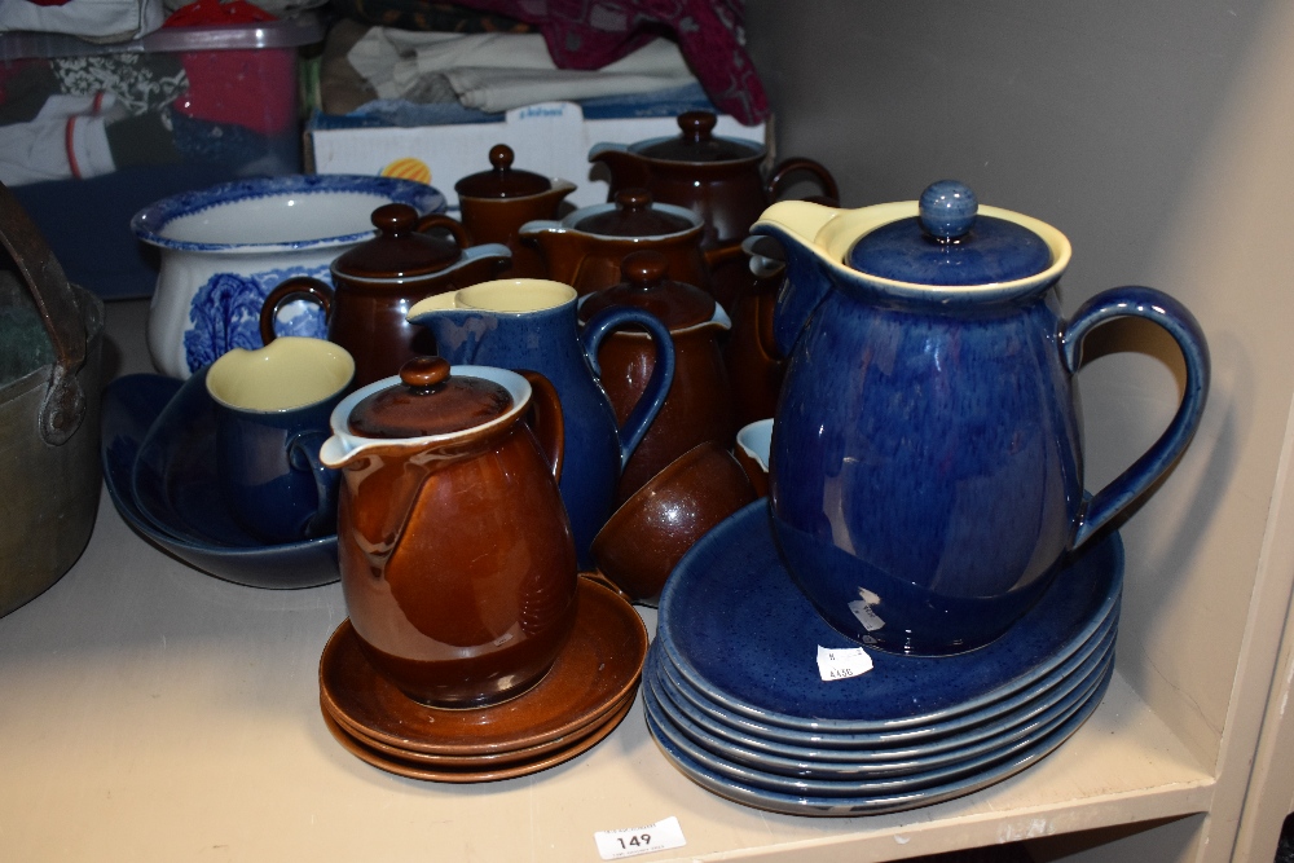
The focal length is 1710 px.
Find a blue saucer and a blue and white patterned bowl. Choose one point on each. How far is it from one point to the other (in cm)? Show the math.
Blue saucer: pixel (784, 637), depth ≈ 86.6 cm
Blue and white patterned bowl: pixel (252, 255), depth ≈ 110.8 cm
Offset in the image plane ≈ 39.2 cm
Depth offset = 110.8 − 86.6 = 24.2 cm
Straight-line distance = √(offset in the image plane² + depth offset²) = √(39.2² + 24.2²) = 46.1 cm
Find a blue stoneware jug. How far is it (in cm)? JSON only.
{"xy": [942, 414], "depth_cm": 76.2}
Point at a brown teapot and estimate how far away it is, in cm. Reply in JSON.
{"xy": [454, 531], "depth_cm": 79.8}
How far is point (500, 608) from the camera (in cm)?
81.8
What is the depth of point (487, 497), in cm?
80.3
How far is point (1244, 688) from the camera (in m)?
0.805
